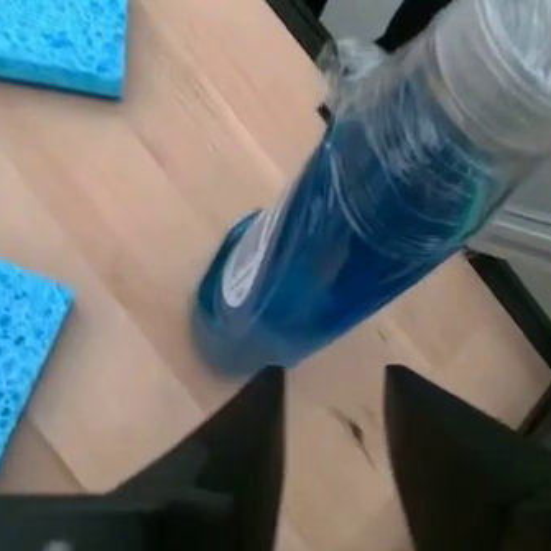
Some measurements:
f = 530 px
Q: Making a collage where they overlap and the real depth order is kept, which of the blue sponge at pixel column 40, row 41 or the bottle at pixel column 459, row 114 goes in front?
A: the bottle
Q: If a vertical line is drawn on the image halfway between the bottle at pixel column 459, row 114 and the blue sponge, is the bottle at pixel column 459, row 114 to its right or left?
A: right
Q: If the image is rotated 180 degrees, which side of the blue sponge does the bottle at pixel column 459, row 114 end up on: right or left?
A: left
